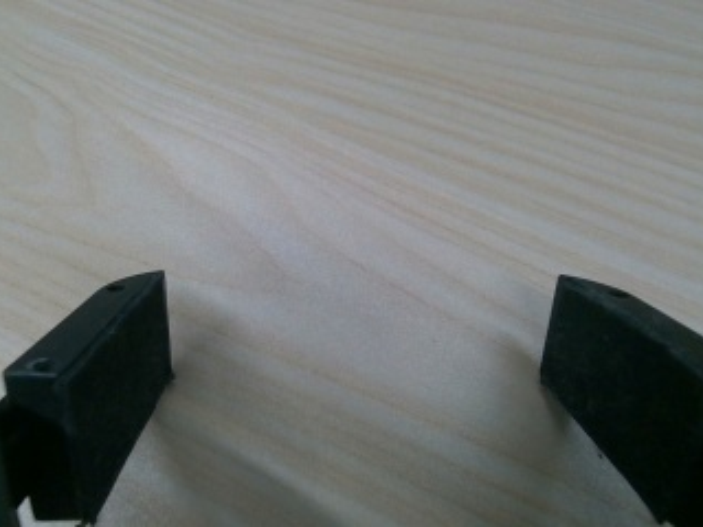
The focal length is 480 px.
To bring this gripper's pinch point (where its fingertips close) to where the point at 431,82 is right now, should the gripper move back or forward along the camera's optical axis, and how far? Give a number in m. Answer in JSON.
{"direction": "forward", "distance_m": 0.032}

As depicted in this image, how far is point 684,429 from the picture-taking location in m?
0.065

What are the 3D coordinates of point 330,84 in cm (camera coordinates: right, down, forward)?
(-0.6, -5.3, 14.1)

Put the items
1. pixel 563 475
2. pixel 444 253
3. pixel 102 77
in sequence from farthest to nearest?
pixel 102 77 > pixel 444 253 > pixel 563 475

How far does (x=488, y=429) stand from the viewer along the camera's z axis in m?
0.097

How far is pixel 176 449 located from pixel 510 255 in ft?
0.280

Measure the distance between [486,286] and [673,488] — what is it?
5.3cm

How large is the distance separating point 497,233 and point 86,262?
0.323ft

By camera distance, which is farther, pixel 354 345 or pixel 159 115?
pixel 159 115

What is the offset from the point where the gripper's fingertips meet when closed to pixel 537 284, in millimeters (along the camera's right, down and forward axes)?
(44, -4, 1)

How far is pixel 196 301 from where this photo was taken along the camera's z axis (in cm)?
10.4

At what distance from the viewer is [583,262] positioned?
0.118m

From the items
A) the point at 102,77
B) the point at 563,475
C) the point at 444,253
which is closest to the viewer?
the point at 563,475

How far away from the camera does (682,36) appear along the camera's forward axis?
0.163 m

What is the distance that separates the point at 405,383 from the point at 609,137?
0.094m

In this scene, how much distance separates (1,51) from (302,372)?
138mm

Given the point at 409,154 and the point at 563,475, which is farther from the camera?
the point at 409,154

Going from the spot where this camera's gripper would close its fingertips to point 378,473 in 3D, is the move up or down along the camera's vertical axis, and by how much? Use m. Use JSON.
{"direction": "down", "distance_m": 0.031}

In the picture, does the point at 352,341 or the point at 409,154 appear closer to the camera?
the point at 352,341

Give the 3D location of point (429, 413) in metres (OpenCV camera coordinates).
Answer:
(0.015, 0.030, 0.097)

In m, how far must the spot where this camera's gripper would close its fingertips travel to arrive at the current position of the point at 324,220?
0.021

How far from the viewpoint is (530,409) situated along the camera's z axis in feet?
0.326

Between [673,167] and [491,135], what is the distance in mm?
48

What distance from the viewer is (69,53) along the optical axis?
140mm

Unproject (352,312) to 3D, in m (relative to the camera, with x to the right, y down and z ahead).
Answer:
(0.000, 0.011, 0.106)

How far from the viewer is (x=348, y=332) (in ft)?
0.341

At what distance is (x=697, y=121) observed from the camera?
0.144 m
